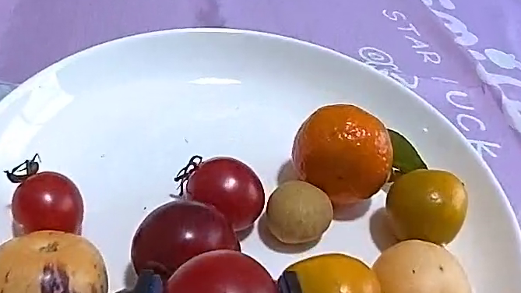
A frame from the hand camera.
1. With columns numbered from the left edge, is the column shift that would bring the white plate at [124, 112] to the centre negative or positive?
positive
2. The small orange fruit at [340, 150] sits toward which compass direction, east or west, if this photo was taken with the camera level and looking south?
west
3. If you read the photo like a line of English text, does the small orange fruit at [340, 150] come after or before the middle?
after
